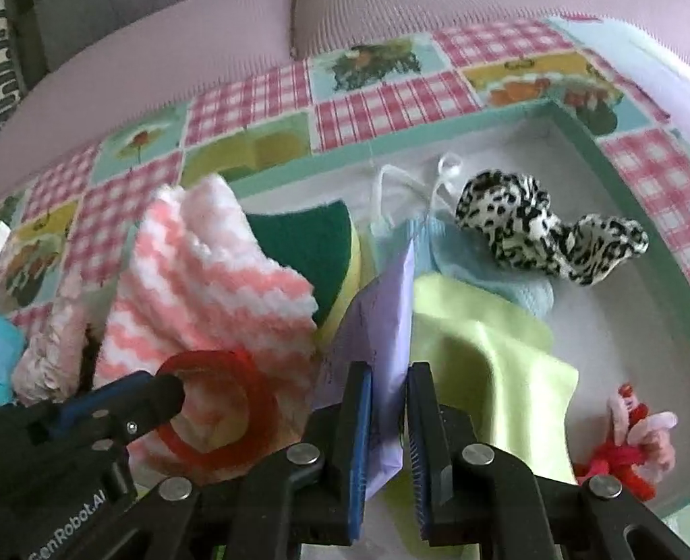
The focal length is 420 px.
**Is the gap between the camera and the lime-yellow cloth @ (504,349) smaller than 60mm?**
no

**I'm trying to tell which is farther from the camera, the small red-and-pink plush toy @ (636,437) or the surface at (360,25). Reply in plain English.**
Between the small red-and-pink plush toy @ (636,437) and the surface at (360,25), the one lying at greater depth is the surface at (360,25).

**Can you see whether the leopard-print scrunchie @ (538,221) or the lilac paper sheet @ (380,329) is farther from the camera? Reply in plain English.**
Between the leopard-print scrunchie @ (538,221) and the lilac paper sheet @ (380,329), the more distant from the lens is the leopard-print scrunchie.

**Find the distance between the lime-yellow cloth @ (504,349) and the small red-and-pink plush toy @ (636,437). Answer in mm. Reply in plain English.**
A straight line from the lime-yellow cloth @ (504,349) to the small red-and-pink plush toy @ (636,437) would be 73mm long.

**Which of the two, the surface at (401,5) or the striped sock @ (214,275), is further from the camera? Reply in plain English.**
Of the surface at (401,5) and the striped sock @ (214,275), the one with the larger depth is the surface at (401,5).

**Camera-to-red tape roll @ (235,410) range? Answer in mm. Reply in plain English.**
The scene depth at the red tape roll @ (235,410) is 180mm.

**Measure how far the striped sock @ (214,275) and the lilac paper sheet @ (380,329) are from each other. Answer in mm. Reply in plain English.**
The lilac paper sheet @ (380,329) lies at a distance from the striped sock @ (214,275) of about 83mm.

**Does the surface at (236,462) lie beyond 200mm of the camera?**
no

